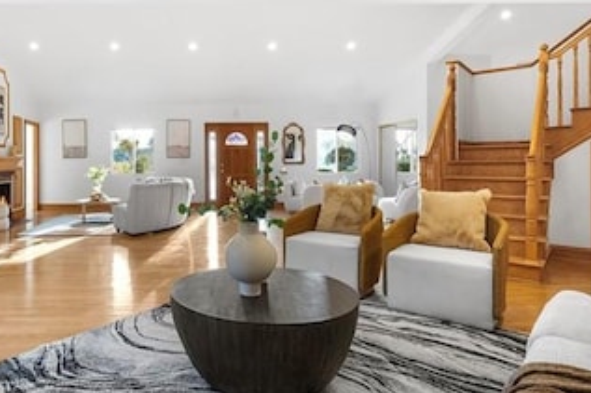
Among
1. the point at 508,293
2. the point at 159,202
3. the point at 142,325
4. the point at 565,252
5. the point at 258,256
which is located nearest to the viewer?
the point at 258,256

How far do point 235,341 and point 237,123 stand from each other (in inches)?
350

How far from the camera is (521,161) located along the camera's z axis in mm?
5478

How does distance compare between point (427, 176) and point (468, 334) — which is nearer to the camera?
point (468, 334)

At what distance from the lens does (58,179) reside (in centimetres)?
956

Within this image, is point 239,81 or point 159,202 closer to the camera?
point 159,202

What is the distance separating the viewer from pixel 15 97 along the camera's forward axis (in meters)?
8.05

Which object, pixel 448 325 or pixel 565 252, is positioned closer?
pixel 448 325

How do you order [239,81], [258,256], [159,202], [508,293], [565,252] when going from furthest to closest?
[239,81], [159,202], [565,252], [508,293], [258,256]

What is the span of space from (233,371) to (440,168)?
438 cm

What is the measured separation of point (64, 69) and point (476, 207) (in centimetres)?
777

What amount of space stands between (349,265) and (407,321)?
2.08ft

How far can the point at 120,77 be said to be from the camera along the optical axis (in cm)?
888

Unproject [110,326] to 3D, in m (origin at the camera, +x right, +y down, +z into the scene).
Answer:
(-1.18, 0.83, 2.83)

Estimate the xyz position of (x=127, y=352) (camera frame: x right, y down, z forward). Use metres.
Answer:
(-0.93, 0.86, 2.47)

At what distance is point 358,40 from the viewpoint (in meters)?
8.35

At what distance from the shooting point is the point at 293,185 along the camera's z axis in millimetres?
10067

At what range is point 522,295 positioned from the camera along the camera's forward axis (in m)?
4.13

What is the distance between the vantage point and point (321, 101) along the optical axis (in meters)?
10.6

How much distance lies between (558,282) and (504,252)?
5.11 feet

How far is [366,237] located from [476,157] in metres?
2.97

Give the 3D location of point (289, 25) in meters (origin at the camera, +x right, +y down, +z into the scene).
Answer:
(-0.18, -2.77, 7.84)

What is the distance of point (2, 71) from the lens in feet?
24.2
